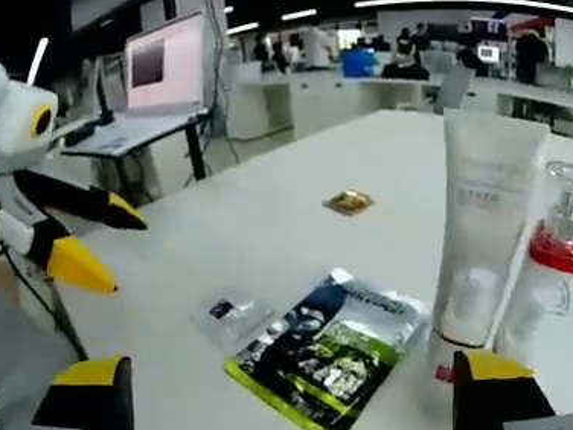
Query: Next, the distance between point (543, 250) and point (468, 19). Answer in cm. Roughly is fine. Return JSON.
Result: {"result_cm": 543}
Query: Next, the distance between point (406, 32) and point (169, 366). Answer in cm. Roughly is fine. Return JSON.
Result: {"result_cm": 571}
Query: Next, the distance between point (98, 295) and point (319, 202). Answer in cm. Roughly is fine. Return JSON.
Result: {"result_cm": 35}
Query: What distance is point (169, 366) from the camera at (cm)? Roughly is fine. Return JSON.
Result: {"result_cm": 25}
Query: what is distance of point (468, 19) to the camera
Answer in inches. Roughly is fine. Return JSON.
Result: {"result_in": 147}
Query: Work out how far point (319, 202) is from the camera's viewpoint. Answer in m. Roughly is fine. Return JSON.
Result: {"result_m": 0.51}
